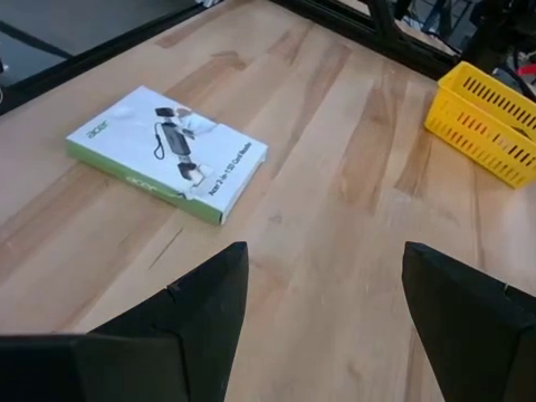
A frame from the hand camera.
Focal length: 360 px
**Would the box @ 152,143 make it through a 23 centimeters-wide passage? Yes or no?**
yes

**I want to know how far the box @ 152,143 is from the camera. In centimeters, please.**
approx. 25.2 centimeters

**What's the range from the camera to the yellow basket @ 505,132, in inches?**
approx. 14.5 inches

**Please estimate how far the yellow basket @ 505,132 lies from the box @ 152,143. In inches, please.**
approx. 13.2 inches

